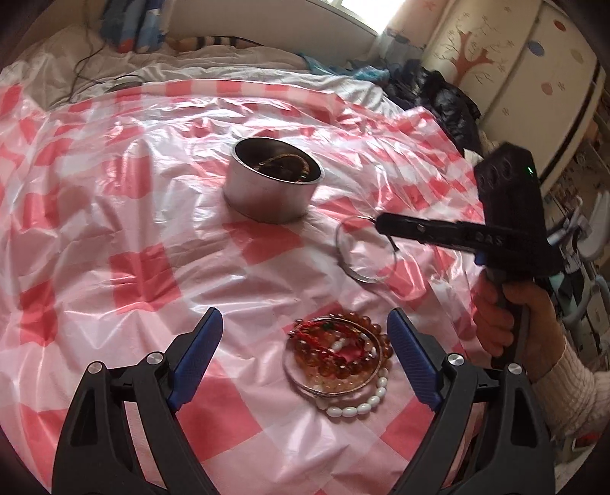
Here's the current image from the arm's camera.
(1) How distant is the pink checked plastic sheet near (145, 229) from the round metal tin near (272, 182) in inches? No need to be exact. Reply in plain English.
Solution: I get 5 inches.
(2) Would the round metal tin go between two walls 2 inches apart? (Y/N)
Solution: N
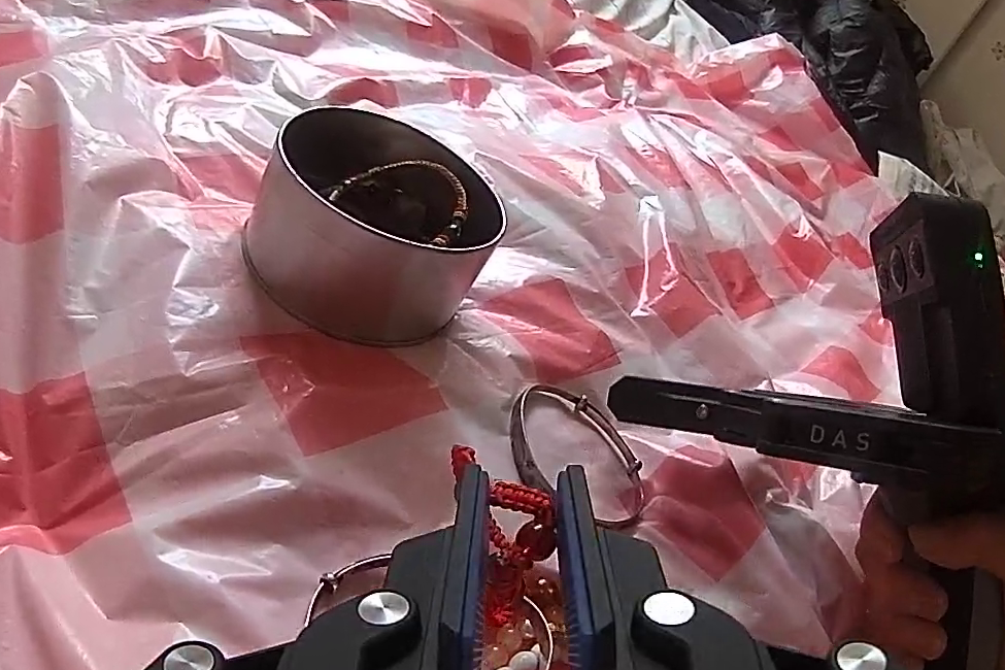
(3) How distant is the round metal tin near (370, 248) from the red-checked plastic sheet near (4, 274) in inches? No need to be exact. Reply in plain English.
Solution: I get 5 inches.
